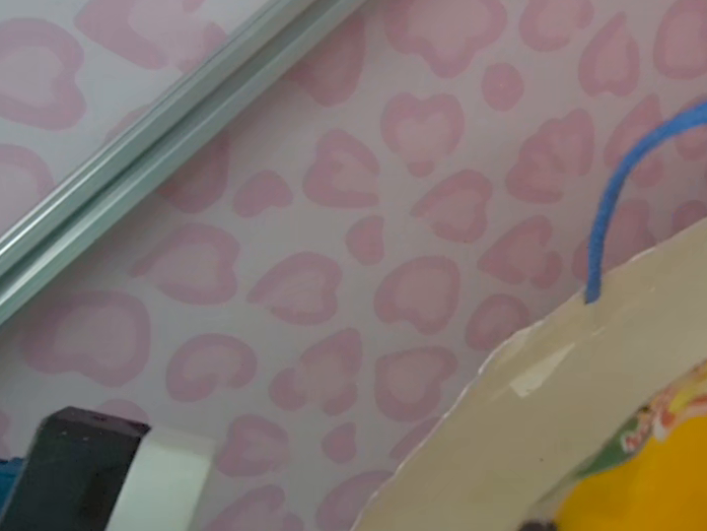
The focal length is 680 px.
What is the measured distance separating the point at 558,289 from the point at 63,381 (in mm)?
368

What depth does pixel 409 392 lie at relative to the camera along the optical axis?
60.7 centimetres

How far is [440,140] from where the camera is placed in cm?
50.7

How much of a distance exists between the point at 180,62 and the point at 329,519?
0.387 metres

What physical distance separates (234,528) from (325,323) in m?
0.182

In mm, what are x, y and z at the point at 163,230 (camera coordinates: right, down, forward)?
(-115, -24, 500)

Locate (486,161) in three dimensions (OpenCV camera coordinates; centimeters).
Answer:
(10.4, -7.5, 52.3)

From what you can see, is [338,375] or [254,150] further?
[338,375]

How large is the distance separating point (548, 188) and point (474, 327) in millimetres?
130

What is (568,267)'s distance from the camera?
1.921 feet

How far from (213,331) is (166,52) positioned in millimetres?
190

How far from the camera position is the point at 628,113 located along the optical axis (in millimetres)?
527

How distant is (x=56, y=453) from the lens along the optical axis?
8.70 inches

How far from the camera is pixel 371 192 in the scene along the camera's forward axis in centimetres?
51.6

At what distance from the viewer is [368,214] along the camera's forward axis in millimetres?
524

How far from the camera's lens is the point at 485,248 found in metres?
0.559

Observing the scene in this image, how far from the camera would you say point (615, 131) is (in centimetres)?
53.2

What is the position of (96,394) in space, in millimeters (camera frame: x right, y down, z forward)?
(-161, 77, 544)

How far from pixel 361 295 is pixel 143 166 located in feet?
0.609
